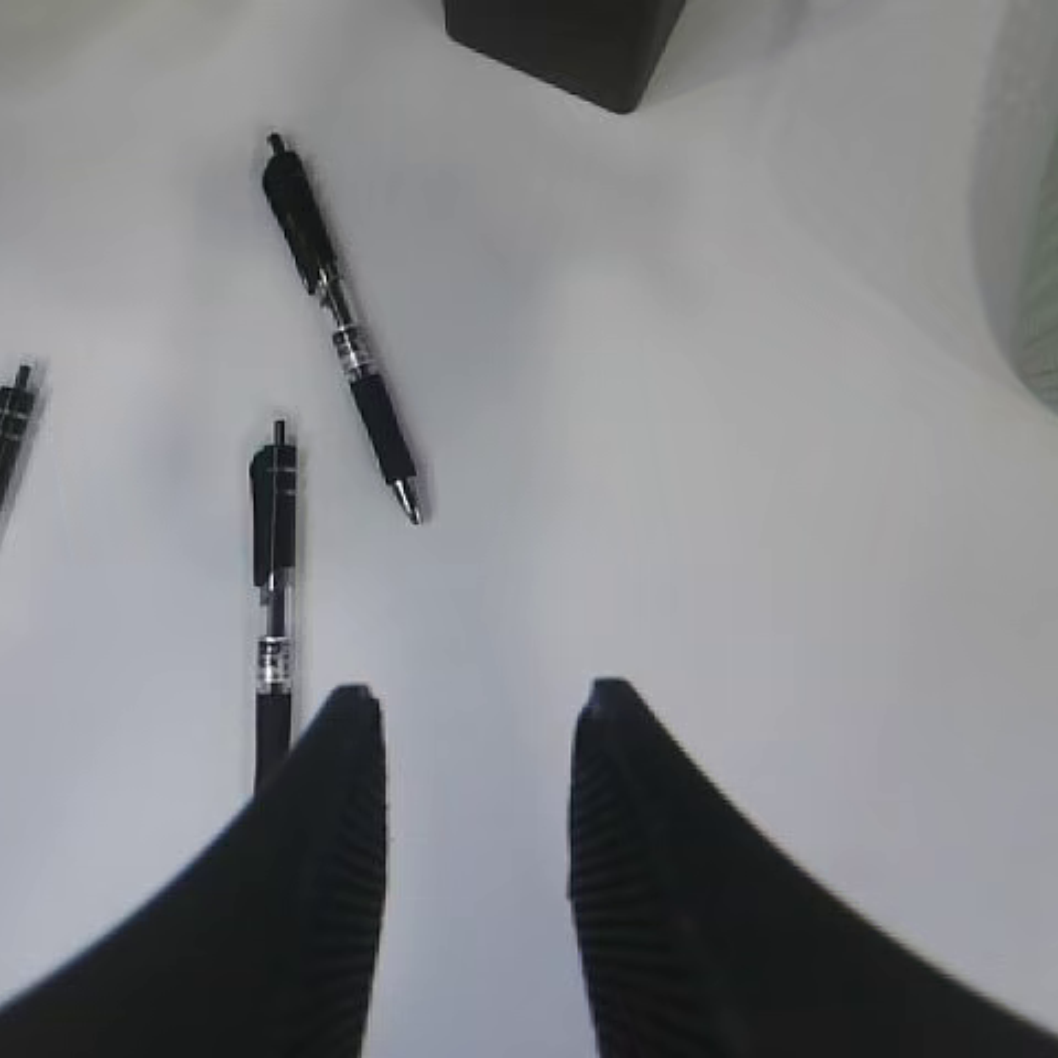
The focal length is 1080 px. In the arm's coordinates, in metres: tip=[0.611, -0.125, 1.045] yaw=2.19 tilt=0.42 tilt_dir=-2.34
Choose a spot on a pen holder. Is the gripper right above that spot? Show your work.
Pen holder: at (596, 49)
Going straight down, the gripper lands at: (514, 547)
Offset right in the image ≈ 0.027 m
Offset up in the image ≈ 0.161 m
Image right, in the arm's axes = (cos(yaw), sin(yaw)) = (cos(2.19), sin(2.19)) = (-0.580, 0.814)
Image up, in the arm's axes = (-sin(yaw), cos(yaw)) = (-0.814, -0.580)
Move = offset right × image right + offset up × image up = 0.027 × (-0.580, 0.814) + 0.161 × (-0.814, -0.580) = (-0.147, -0.071) m
Goal = tip + move = (0.611, -0.125) + (-0.147, -0.071) = (0.464, -0.196) m
Distance to move = √((-0.147)² + (-0.071)²) = 0.163 m
Lined up (within 0.02 m)? 0.163 ≥ 0.02, so no
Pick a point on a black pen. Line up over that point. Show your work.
Black pen: at (287, 186)
Going straight down, the gripper lands at: (514, 547)
Offset right in the image ≈ -0.079 m
Offset up in the image ≈ 0.127 m
Image right, in the arm's axes = (cos(yaw), sin(yaw)) = (cos(2.19), sin(2.19)) = (-0.580, 0.814)
Image up, in the arm's axes = (-sin(yaw), cos(yaw)) = (-0.814, -0.580)
Move = offset right × image right + offset up × image up = -0.079 × (-0.580, 0.814) + 0.127 × (-0.814, -0.580) = (-0.058, -0.138) m
Goal = tip + move = (0.611, -0.125) + (-0.058, -0.138) = (0.553, -0.263) m
Distance to move = √((-0.058)² + (-0.138)²) = 0.150 m
Lined up already (within 0.02 m)? 0.150 ≥ 0.02, so no
